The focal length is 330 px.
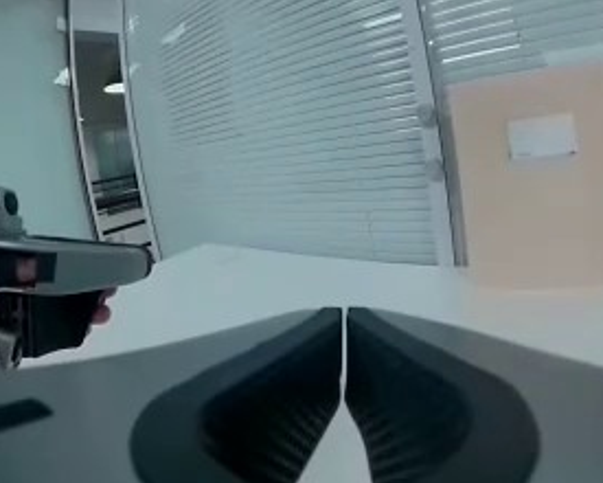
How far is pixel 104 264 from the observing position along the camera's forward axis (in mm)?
196

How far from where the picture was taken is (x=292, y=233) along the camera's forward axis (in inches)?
32.24

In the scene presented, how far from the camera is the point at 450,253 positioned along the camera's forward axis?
0.577 metres

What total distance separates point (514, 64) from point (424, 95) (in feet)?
0.523

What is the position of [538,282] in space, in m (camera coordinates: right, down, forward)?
(0.347, 0.080, 0.438)

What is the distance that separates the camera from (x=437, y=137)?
20.01 inches

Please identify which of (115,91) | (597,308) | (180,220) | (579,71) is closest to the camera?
(579,71)

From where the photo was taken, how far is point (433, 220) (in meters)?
0.571

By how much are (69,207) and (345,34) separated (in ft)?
6.356

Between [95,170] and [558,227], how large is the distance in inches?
90.62

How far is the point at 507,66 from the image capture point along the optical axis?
16.25 inches

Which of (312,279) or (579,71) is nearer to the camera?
(579,71)

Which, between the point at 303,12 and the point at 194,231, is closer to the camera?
the point at 303,12

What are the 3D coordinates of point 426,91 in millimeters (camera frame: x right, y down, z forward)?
(210, -245, 487)

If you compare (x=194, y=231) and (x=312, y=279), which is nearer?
(x=312, y=279)

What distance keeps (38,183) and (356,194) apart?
1905 mm

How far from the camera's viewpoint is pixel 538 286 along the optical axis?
0.440 m

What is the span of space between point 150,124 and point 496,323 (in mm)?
1164

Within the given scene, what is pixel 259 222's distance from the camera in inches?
34.69

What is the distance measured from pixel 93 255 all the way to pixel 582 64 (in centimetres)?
53.9

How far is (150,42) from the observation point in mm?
966

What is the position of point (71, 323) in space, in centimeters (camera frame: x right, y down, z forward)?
(-16.6, 6.7, 22.8)

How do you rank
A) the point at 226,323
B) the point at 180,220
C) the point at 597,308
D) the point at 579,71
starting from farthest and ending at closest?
the point at 180,220, the point at 226,323, the point at 597,308, the point at 579,71
